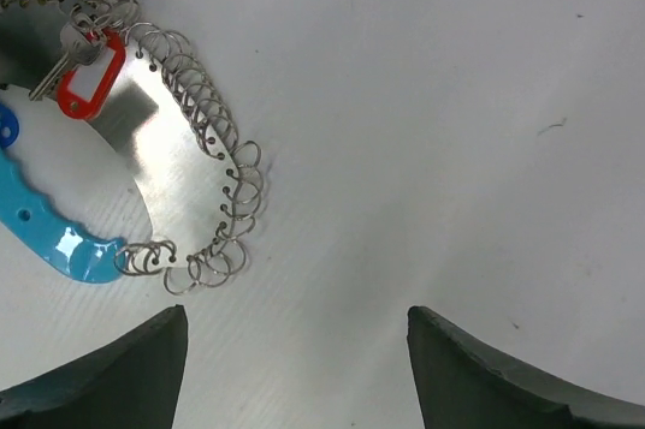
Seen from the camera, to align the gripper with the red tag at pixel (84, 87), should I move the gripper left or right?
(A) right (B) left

B

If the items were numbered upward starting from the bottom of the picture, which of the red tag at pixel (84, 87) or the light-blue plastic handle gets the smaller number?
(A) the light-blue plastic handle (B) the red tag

A

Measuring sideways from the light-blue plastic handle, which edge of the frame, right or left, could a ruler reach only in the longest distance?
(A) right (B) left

A

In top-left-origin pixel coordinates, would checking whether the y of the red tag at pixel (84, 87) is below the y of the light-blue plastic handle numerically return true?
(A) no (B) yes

B

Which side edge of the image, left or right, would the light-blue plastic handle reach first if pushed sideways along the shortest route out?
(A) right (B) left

B

